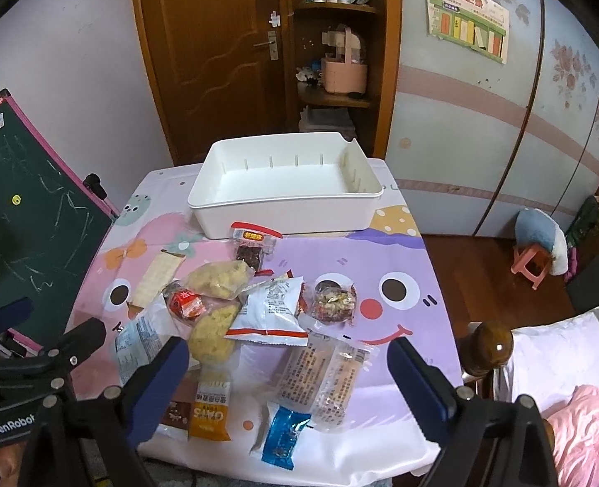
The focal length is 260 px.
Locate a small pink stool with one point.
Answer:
(523, 259)

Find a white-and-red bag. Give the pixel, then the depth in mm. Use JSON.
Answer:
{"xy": [272, 313], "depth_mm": 266}

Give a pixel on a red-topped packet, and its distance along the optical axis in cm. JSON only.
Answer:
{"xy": [254, 242], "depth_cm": 38.4}

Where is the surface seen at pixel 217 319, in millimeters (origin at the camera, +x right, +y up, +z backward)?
(-102, -94, -295)

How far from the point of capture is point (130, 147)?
112.6 cm

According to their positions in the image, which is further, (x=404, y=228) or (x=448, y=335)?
(x=404, y=228)

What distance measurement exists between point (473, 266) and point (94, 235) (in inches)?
70.24

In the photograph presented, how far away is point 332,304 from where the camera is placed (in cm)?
31.4

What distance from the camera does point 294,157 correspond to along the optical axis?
0.57 m

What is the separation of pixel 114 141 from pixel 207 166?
1.00m

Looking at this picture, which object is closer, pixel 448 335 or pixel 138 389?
pixel 138 389

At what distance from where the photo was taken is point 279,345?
1.001 feet

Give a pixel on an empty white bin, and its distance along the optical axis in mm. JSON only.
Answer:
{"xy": [282, 188], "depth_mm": 537}

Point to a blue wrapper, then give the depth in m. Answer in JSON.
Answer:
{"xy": [284, 435], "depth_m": 0.206}

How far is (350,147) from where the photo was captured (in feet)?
1.77

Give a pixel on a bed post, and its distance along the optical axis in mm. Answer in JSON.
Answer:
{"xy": [488, 346], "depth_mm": 386}

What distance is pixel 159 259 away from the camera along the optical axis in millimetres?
390

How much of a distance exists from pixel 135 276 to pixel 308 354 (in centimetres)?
33.6

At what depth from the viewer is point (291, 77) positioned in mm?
1265

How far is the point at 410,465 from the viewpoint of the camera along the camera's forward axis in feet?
0.62

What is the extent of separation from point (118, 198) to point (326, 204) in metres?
1.21

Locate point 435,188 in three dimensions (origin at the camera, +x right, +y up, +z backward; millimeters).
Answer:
(679, 285, -1122)

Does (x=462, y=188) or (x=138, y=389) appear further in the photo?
(x=462, y=188)
